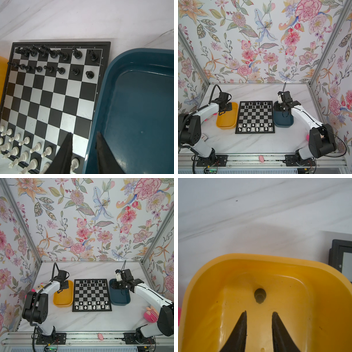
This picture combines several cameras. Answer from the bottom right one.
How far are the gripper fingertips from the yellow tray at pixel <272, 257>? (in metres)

Approx. 0.056 m

